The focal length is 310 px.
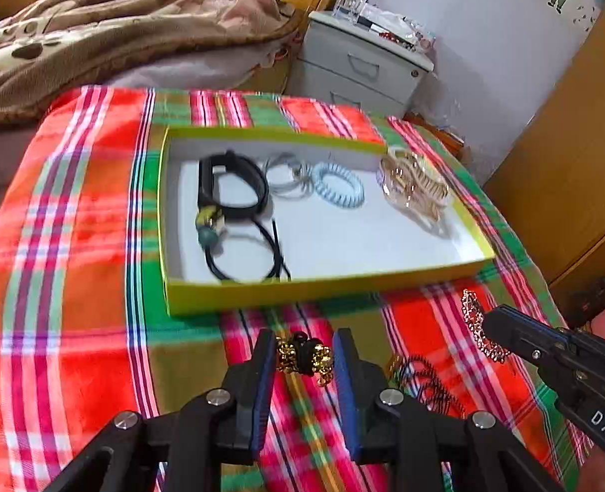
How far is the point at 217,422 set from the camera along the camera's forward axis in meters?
0.07

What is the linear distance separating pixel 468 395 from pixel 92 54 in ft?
2.05

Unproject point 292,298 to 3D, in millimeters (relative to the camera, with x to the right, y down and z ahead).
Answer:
(-6, 31, 179)

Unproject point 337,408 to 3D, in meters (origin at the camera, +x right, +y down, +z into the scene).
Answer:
(0.020, 0.092, 0.156)

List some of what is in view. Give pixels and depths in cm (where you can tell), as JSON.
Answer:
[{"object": "gold chain", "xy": [479, 325]}, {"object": "blue coil band", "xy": [338, 185]}, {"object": "yellow-green tray", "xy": [323, 287], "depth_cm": 17.8}, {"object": "dark beaded necklace", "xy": [428, 385]}]

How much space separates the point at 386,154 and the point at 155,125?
237 millimetres

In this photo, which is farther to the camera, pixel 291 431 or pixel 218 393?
pixel 291 431

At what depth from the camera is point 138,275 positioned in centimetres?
16.6

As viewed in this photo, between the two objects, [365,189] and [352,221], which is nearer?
[352,221]

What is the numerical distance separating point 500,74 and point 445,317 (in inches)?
53.61

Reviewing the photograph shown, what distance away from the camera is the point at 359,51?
77.3cm

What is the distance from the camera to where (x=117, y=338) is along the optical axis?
0.448 feet

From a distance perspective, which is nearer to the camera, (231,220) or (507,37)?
(231,220)

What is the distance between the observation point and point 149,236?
18.6 centimetres

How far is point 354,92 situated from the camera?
34.19 inches

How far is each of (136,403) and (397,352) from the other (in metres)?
0.16

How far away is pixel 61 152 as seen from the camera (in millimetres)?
197

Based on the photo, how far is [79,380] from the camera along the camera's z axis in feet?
0.37
